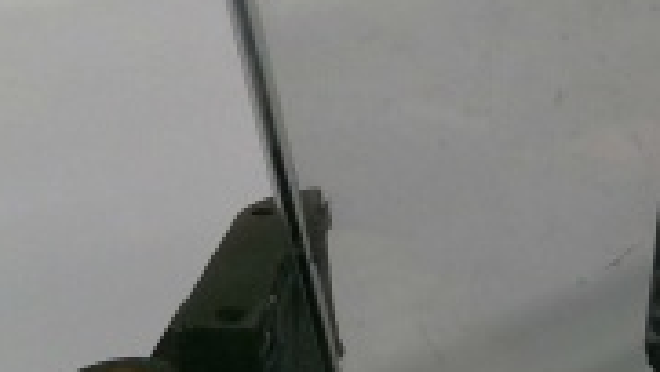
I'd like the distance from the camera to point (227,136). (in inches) 8.2 in
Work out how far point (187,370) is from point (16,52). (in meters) 0.163 m
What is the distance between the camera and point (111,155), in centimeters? 20.2 cm
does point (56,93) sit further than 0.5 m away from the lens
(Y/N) N
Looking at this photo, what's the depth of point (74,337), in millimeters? 177 mm
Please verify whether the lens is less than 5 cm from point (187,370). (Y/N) N
